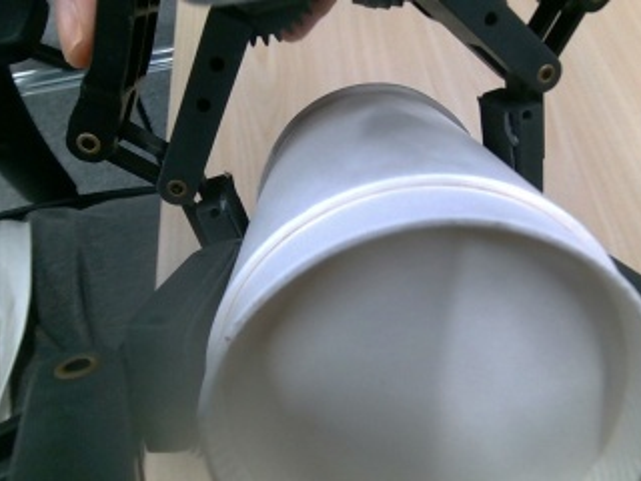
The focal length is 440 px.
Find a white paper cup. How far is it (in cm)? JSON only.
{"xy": [435, 349], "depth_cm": 6.9}
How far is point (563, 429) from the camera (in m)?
0.074
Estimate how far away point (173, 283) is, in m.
0.077
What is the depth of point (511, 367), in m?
0.070
